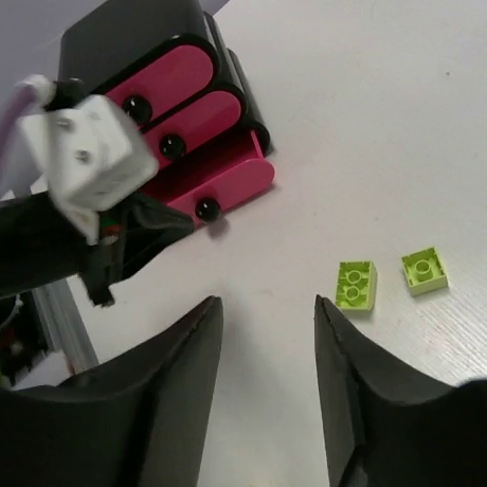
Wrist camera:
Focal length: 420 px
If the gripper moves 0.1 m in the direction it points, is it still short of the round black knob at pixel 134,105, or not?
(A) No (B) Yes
B
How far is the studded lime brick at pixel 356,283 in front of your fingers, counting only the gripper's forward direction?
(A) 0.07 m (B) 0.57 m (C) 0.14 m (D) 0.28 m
C
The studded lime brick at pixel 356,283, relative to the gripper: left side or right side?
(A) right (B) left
A
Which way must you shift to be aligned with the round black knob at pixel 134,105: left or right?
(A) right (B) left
B
